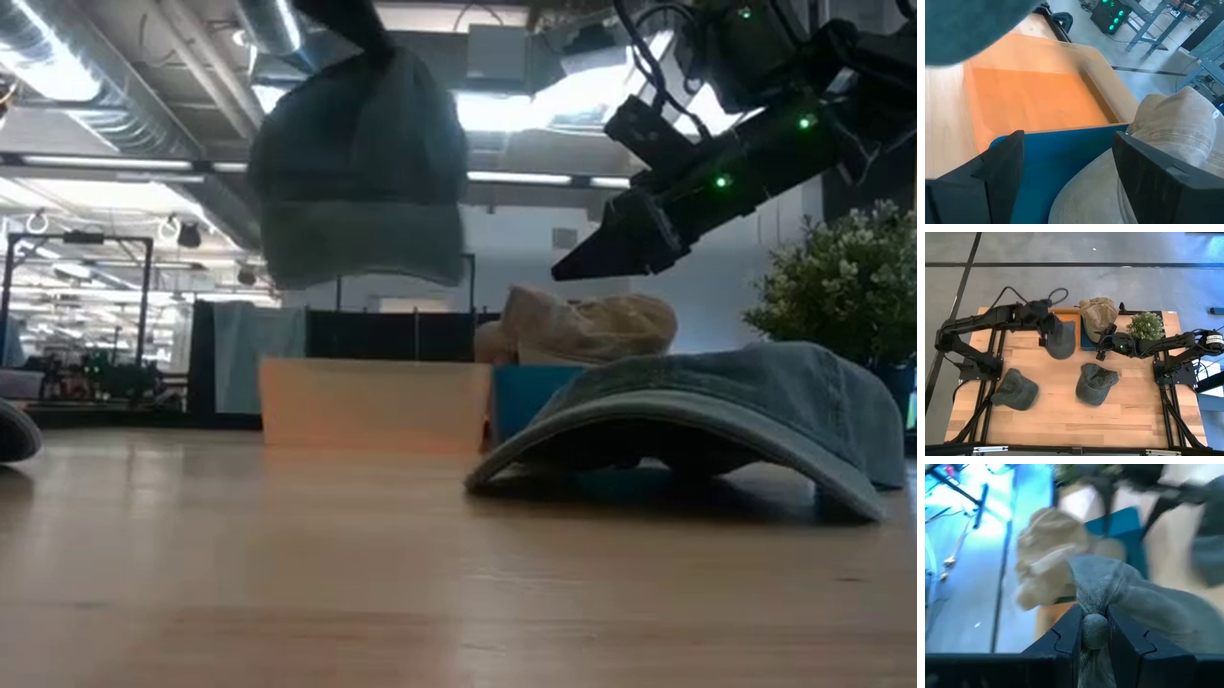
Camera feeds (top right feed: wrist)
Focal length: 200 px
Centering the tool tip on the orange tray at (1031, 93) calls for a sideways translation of 4.2 centimetres left.
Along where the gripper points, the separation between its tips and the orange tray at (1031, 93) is 24.0 centimetres.
